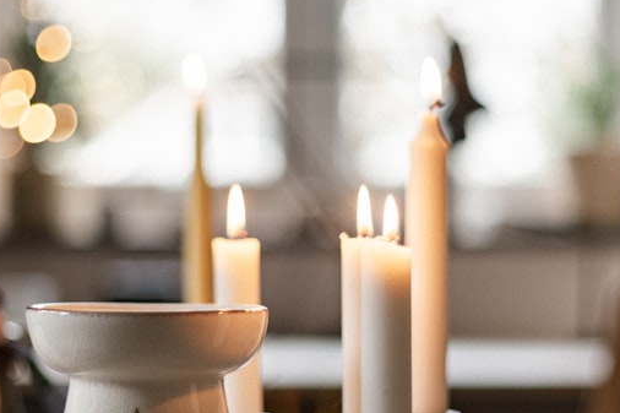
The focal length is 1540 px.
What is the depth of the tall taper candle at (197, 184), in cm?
102.4
